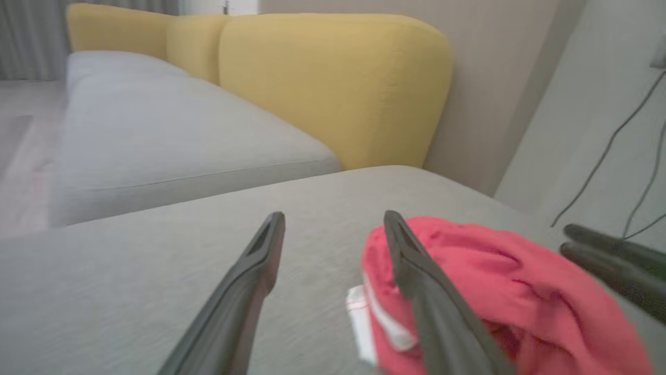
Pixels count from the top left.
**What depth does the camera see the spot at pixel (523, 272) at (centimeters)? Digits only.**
11.9

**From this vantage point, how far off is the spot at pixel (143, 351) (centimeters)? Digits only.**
14.5

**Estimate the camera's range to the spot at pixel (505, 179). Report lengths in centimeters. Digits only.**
90.1

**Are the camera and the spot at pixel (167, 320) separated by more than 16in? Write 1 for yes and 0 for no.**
0

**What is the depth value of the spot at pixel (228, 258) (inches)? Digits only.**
8.7

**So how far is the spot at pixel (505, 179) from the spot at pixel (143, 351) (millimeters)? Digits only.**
1062

